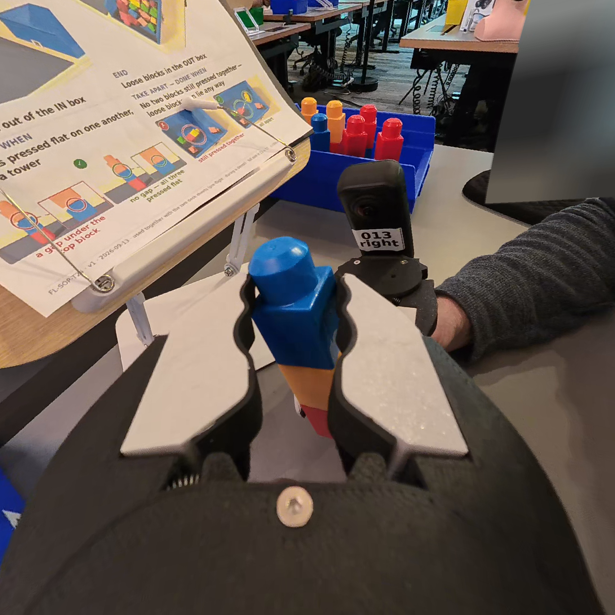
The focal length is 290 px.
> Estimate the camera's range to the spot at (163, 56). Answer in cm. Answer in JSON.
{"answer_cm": 22}
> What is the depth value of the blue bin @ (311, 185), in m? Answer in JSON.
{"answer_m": 0.49}
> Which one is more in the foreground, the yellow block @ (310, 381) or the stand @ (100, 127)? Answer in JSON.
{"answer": "yellow block"}
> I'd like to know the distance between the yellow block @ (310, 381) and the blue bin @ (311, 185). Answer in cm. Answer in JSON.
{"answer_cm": 42}
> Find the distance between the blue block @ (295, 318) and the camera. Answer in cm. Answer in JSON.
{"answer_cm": 12}
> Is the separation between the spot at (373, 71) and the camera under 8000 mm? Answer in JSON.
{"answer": true}
